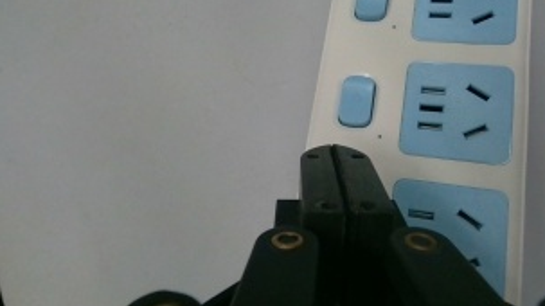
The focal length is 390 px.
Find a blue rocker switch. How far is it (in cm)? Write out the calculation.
Pixel: (357, 101)
Edges: (352, 127), (360, 75)
Span in the image = sqrt((360 - 352)**2 + (127 - 75)**2) = 53 px
Physical span ~ 1.9 cm
Depth = focal length * physical span / span in the image = 390 * 1.9 / 53 = 14.0 cm
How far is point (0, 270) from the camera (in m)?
0.19
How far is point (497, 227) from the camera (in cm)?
11.6
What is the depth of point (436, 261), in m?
0.06
